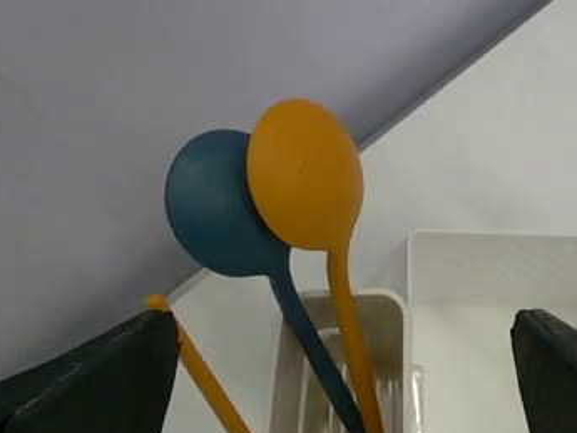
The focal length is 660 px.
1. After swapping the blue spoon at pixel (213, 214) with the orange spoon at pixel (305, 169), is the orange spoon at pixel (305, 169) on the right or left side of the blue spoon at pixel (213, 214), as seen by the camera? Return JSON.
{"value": "left"}
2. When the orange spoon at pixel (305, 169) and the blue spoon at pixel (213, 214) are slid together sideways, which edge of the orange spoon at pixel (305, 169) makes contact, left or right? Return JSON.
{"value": "left"}
